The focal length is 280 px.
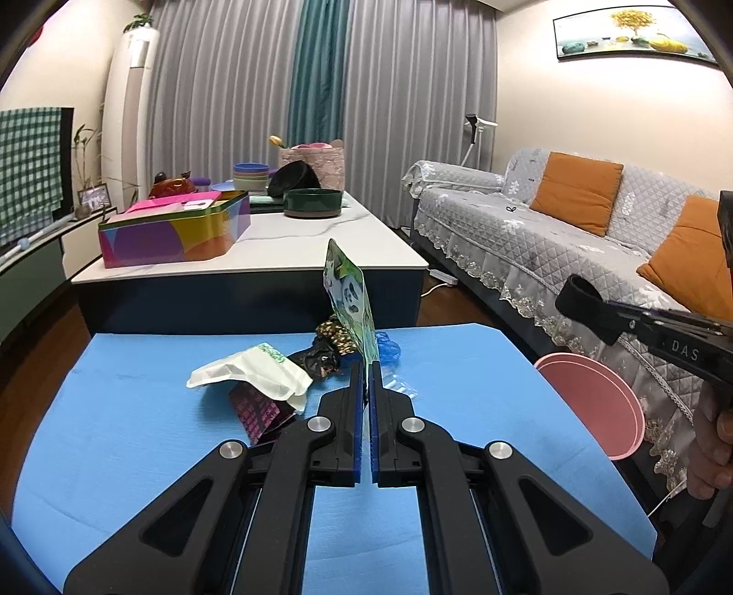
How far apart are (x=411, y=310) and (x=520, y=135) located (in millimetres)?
2149

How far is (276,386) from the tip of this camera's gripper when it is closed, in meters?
0.141

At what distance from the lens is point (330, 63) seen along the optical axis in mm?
1592

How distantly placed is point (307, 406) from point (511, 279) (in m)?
0.853

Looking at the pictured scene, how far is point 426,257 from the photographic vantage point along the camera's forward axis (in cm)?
167.2

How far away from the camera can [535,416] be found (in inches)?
10.70

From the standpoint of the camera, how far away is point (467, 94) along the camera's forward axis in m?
1.869

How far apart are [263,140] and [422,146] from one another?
4.152 ft

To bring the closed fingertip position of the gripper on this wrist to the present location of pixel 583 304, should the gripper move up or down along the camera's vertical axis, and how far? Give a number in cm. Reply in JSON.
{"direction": "up", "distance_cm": 3.1}

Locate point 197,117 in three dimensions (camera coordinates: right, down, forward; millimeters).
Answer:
(-1300, -1389, 1537)

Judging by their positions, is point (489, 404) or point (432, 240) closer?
point (489, 404)

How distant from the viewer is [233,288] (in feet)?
1.140

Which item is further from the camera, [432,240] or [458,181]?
[458,181]

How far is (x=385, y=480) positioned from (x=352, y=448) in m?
0.014

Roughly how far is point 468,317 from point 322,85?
6.353ft

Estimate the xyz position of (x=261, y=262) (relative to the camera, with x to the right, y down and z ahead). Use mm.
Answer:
(-142, -49, 361)

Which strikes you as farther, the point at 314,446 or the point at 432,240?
the point at 432,240

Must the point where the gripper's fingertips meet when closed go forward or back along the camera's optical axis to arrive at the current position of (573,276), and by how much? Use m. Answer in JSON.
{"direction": "forward", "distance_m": 0.045}

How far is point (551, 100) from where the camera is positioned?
1.266 m

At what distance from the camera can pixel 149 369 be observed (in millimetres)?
282

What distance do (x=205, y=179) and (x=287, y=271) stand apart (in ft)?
2.248

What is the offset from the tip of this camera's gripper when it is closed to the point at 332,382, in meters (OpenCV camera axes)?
(-0.039, 0.063, 0.187)

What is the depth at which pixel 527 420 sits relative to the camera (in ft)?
0.877

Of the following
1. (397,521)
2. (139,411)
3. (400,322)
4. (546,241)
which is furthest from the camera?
(546,241)

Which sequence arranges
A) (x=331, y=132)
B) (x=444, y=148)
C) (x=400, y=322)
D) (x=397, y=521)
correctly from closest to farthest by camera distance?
(x=397, y=521)
(x=400, y=322)
(x=331, y=132)
(x=444, y=148)

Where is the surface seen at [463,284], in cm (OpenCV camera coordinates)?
(49.0, -7.2, 137.8)

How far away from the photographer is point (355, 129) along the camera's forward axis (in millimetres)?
1895
